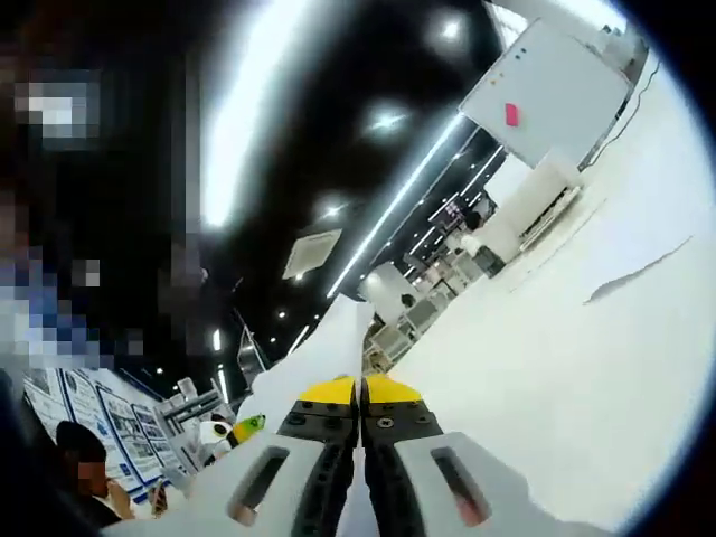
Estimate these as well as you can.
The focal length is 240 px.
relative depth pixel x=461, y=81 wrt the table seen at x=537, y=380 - 2.57m
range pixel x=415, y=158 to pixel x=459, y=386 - 4.26m
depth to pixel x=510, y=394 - 0.15m
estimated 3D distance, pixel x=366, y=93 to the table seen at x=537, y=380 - 3.05m
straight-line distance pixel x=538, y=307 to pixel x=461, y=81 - 4.36m
